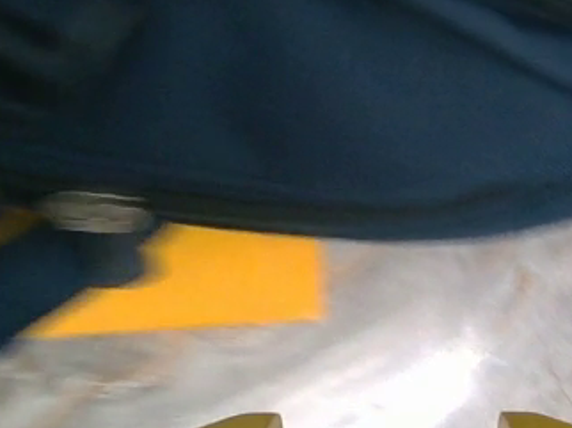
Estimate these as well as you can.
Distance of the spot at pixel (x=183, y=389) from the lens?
20.0 centimeters.

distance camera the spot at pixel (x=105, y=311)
18.0 centimeters.

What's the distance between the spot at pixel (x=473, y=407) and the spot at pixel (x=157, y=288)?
11.6 centimeters.

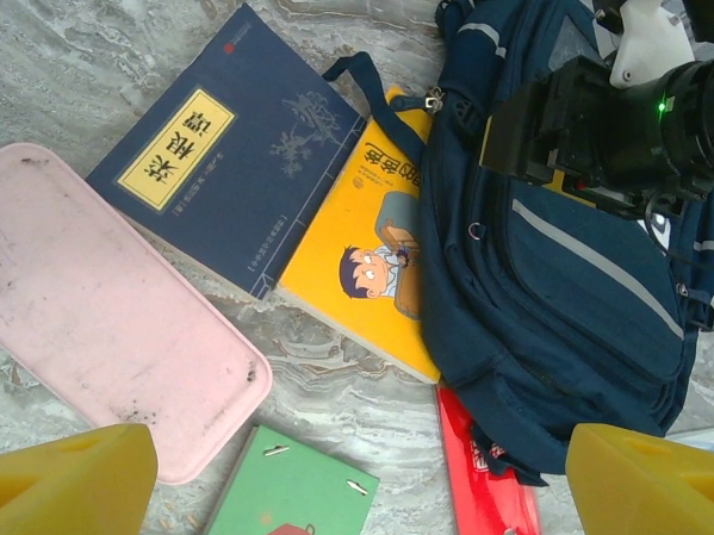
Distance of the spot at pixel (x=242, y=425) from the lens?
29.6 centimeters.

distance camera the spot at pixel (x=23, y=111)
29.0 centimeters.

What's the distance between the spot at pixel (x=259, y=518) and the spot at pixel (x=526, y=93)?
29.7 centimeters.

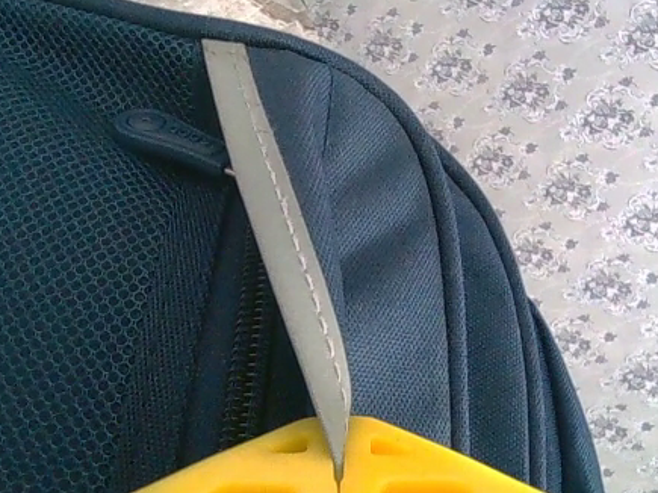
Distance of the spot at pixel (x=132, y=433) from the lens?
10.9 centimeters.

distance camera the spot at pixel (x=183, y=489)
6.9 centimeters.

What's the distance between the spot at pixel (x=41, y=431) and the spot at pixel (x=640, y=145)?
61.3 centimeters.

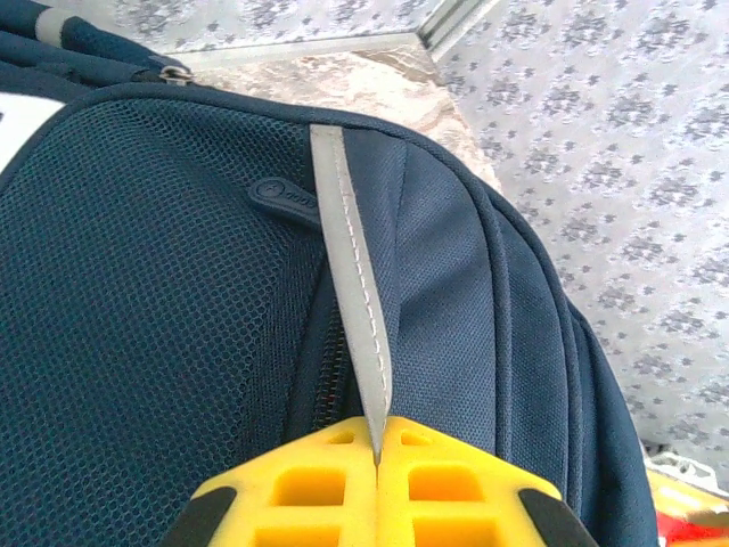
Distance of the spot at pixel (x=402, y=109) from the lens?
55.7 centimeters.

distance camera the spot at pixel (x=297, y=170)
13.0 centimeters.

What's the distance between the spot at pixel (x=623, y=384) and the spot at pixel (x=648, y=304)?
15.1 centimeters.

